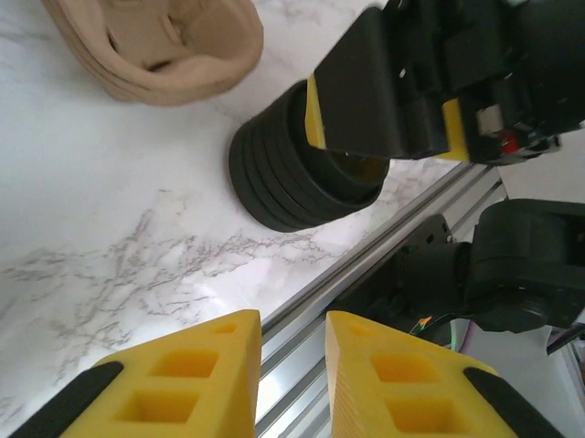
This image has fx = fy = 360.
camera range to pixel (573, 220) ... 0.233 meters
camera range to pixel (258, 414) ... 0.230 meters
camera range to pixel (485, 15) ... 0.117 meters
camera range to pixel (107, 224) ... 0.196 meters
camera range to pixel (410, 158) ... 0.138 meters
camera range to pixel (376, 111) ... 0.136 meters
